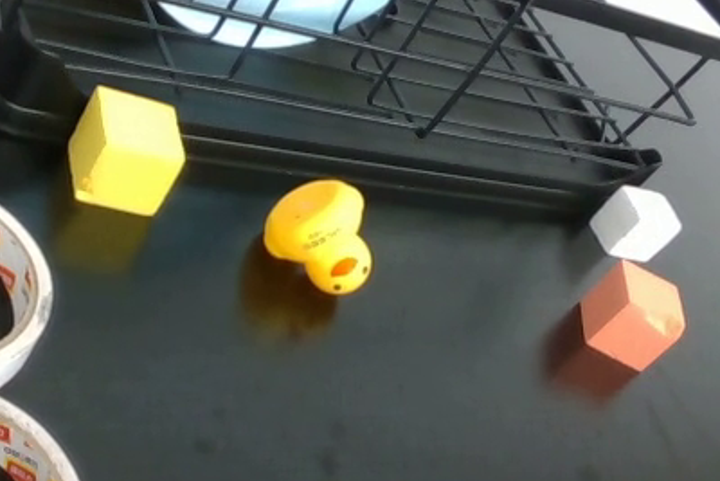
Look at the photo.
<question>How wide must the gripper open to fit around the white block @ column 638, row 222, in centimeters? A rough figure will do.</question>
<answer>5 cm.</answer>
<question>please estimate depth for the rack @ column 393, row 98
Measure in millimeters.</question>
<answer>625 mm.</answer>
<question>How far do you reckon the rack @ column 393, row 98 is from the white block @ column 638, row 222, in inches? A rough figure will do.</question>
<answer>6 in.</answer>
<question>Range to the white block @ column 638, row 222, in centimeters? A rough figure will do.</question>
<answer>64 cm.</answer>
